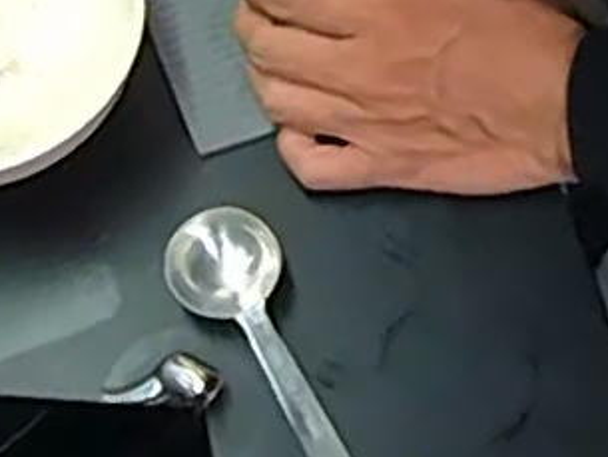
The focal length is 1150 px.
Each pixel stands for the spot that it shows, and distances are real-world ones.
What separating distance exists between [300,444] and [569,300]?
123 millimetres

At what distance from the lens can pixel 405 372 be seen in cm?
44.8

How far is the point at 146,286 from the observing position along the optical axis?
0.465 metres

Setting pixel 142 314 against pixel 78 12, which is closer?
pixel 142 314

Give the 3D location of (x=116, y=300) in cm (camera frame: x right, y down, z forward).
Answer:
(-7.6, 2.9, 46.5)

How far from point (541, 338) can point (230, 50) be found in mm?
183

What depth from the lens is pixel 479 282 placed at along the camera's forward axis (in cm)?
46.3

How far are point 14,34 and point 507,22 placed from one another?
0.216 meters

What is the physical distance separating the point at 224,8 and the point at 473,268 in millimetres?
165

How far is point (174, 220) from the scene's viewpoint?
1.578 ft

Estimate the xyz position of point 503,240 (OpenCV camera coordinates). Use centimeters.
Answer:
(8.1, 0.5, 46.8)

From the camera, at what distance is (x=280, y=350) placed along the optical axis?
443 mm

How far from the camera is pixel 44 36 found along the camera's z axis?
20.02 inches

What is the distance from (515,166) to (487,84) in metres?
0.038

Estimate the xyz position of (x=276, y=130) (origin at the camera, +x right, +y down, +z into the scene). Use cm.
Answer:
(-1.2, -4.2, 49.0)

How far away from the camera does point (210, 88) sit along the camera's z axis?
1.656ft

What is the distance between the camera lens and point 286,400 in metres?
0.438

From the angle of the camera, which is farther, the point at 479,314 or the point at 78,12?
the point at 78,12

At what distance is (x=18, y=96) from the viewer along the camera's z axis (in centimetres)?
49.5
